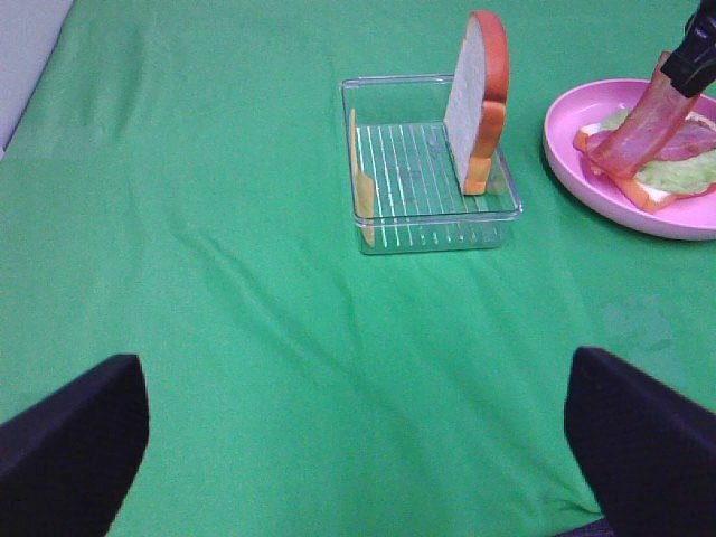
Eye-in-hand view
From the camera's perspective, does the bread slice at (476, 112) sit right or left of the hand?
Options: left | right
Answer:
right
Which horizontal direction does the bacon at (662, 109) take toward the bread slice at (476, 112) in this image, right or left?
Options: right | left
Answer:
left
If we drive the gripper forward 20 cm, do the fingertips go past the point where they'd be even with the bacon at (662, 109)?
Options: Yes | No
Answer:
No
